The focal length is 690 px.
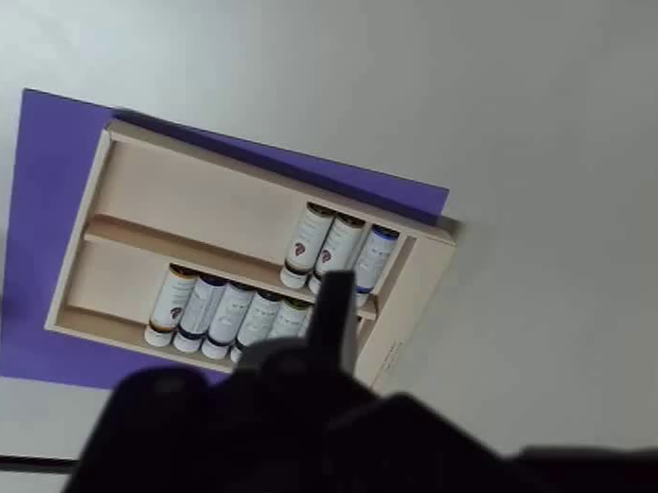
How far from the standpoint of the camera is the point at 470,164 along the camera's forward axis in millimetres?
569

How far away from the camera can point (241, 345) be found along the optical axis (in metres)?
0.619

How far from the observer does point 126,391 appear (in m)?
0.111

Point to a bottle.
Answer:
[309,240]

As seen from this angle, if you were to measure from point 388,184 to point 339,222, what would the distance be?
0.180ft

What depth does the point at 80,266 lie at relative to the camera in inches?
22.97

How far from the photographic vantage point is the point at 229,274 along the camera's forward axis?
0.575 metres

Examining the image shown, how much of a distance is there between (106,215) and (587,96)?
39.5 centimetres

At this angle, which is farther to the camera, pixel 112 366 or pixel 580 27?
pixel 112 366

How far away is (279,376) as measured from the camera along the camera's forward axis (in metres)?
0.114

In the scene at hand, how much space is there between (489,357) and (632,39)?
325 mm

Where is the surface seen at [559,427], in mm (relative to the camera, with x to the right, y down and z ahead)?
(249, 197, 736)

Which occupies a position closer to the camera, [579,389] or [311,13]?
[311,13]

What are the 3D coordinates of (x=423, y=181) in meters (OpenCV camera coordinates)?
(0.079, -0.055, 0.574)

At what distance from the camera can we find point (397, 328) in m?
0.613

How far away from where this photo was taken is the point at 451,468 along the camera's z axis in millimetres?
84

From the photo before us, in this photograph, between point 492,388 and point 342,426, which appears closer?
point 342,426

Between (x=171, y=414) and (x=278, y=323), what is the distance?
50.2cm
